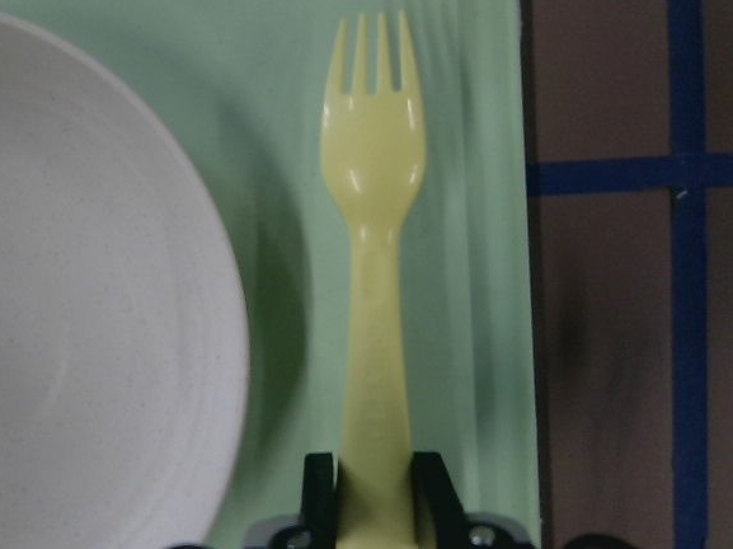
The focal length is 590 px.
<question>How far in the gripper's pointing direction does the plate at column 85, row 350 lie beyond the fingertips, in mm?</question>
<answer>26 mm.</answer>
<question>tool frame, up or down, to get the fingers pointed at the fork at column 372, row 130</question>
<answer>Up.</answer>
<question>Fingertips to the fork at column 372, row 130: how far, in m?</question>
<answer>0.098 m.</answer>
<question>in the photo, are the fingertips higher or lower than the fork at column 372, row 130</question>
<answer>Lower.</answer>
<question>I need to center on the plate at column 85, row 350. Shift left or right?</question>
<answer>Left.</answer>
